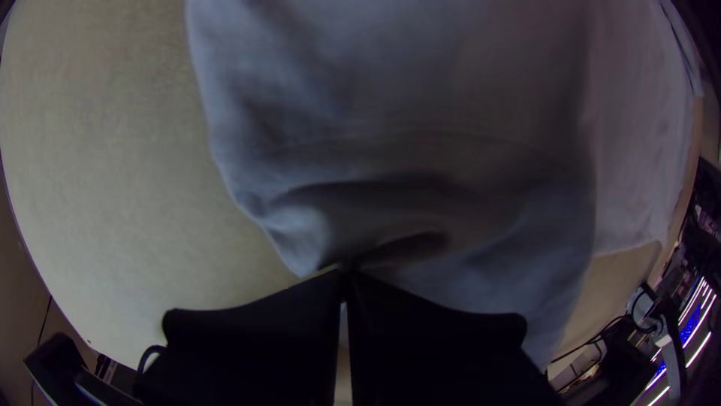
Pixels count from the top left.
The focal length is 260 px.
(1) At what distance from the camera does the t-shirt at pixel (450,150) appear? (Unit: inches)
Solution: 3.6
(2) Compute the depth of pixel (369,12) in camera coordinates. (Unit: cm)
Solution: 6.7
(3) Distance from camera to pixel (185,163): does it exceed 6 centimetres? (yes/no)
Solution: Yes.
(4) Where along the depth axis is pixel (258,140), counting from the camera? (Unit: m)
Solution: 0.085
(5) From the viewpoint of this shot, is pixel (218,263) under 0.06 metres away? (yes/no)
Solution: No.
